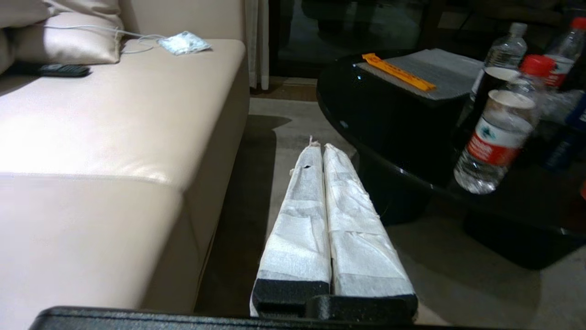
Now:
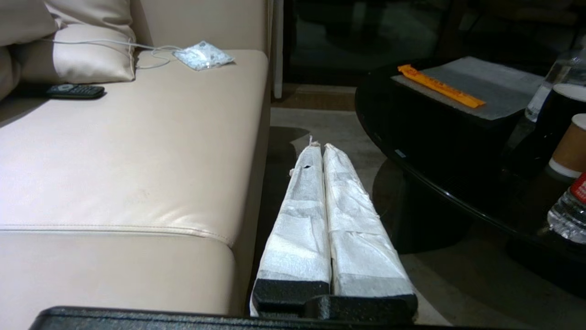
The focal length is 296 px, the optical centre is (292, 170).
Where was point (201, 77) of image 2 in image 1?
[179, 61]
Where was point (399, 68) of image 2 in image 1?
[363, 56]
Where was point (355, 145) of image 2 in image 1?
[333, 133]
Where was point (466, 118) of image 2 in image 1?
[415, 98]
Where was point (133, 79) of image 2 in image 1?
[117, 61]
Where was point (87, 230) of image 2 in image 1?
[62, 174]
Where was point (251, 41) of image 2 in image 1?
[230, 32]
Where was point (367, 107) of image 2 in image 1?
[325, 88]
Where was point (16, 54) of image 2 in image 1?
[12, 36]
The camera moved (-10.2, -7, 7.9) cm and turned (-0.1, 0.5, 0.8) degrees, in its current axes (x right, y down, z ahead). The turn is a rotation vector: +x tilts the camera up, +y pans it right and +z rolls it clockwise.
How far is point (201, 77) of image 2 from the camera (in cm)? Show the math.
Same point in image 1: (179, 61)
Lens distortion: small
Corrected for the turn = (179, 61) rotated by (0.1, -0.5, -0.8) degrees = (174, 62)
Parallax in x = 174 - 201 = -27 px
Pixels from centre = 174 - 292 = -118 px
Depth = (focal length * move right - pixels from centre * move ahead) / parallax = (296 * (-10.2) - (-118) * 7.9) / (-27) = (-3019.2 - (-932.2)) / (-27) = -2087 / (-27) = 77.3 cm
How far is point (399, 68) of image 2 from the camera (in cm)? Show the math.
Same point in image 1: (363, 56)
Lens distortion: small
Corrected for the turn = (363, 56) rotated by (0.1, -0.5, -0.8) degrees = (359, 55)
Parallax in x = 359 - 399 = -40 px
Pixels from centre = 359 - 292 = 67 px
Depth = (focal length * move right - pixels from centre * move ahead) / parallax = (296 * (-10.2) - 67 * 7.9) / (-40) = (-3019.2 - 529.3) / (-40) = -3548.5 / (-40) = 88.7 cm
